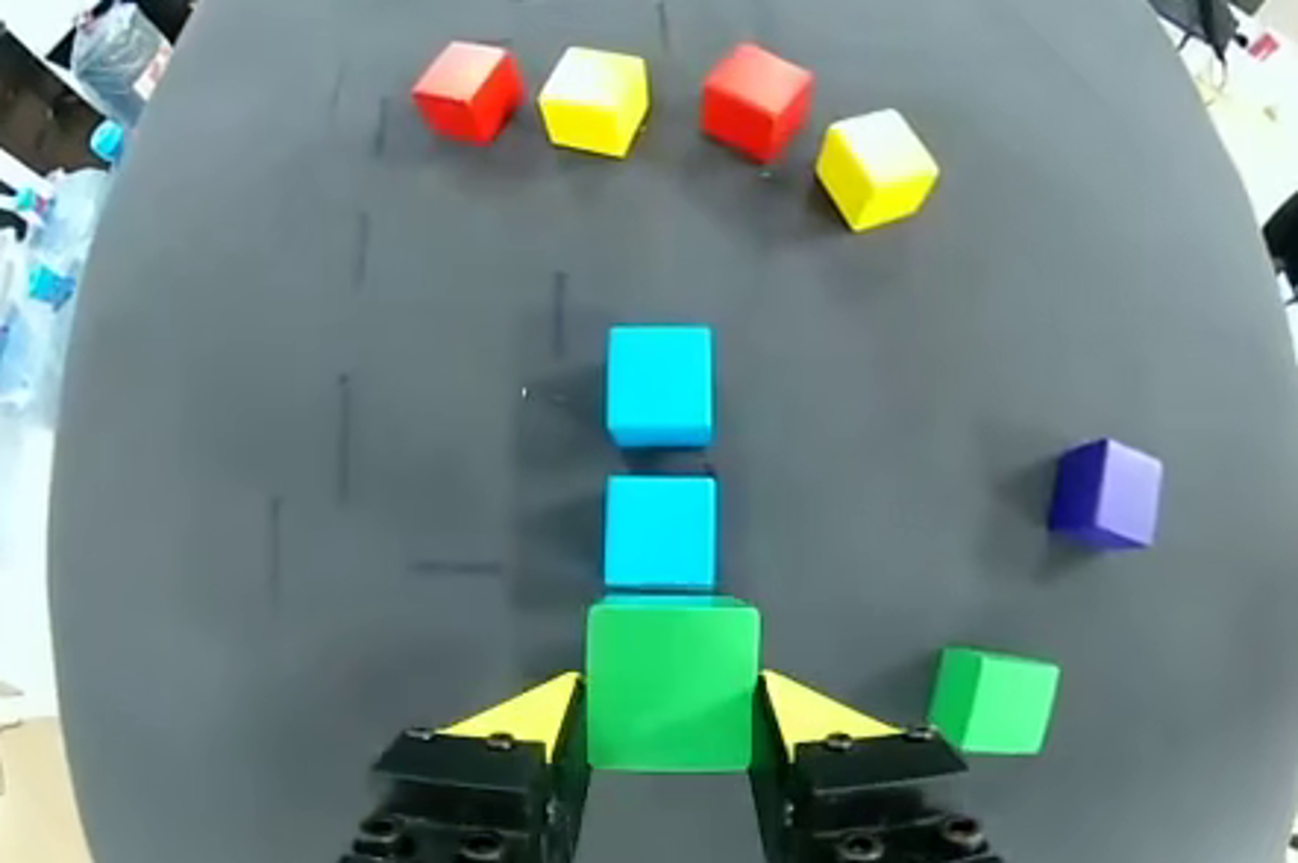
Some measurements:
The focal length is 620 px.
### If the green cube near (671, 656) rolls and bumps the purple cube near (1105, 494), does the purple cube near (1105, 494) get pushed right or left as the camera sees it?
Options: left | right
right

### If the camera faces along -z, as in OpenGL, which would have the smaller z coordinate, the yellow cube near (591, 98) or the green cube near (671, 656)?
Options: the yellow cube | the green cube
the yellow cube

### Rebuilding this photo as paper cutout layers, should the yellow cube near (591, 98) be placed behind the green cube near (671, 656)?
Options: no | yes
yes

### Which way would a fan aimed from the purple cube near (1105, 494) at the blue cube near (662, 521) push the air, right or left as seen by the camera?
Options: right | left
left

